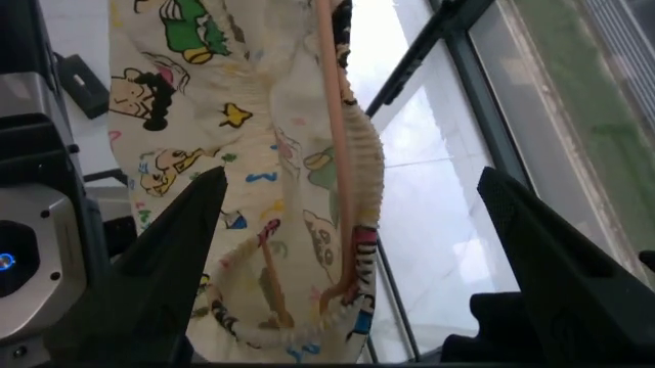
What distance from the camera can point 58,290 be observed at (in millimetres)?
288

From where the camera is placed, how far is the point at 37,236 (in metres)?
0.29

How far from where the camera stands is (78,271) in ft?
1.01

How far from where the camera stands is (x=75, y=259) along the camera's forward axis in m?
0.31

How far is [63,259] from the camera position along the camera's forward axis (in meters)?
0.30

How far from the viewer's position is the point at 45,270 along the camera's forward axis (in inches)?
11.33

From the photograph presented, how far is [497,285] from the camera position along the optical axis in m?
1.47
